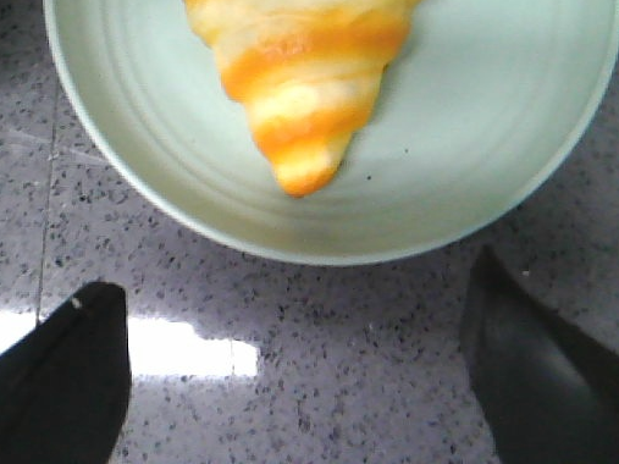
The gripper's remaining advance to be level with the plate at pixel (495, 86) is 12 cm.
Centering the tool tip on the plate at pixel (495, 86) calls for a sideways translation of 7 cm right.
